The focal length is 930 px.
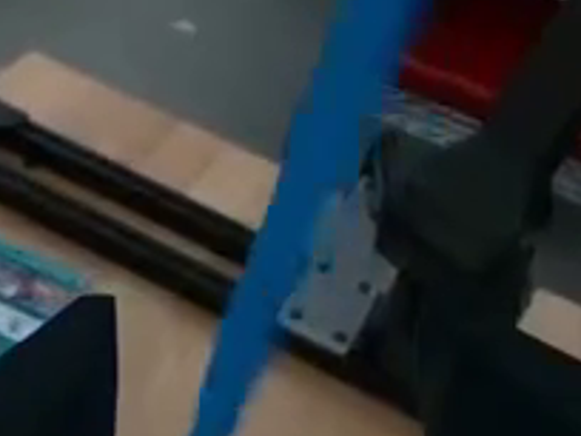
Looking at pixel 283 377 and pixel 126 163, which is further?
pixel 126 163

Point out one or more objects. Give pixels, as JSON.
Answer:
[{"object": "bandage", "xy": [334, 143]}]

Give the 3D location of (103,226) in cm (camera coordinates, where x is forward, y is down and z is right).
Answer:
(62.0, 0.6, -12.8)

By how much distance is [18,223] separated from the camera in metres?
0.614

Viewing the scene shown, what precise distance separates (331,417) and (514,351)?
502mm

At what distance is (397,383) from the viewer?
59.5 centimetres

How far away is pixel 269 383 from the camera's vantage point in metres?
0.585

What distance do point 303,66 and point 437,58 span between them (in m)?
0.692

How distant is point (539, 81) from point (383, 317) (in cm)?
18.7

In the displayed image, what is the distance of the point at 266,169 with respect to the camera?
751 mm

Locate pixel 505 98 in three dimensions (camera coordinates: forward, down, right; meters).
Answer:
(0.511, -0.065, 0.114)

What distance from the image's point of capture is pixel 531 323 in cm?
70.0

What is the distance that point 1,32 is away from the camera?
2266mm

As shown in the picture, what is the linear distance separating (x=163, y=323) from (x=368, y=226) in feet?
0.533

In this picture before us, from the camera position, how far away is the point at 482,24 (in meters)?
1.962

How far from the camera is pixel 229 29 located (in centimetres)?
259.5

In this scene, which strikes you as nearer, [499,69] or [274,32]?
[499,69]
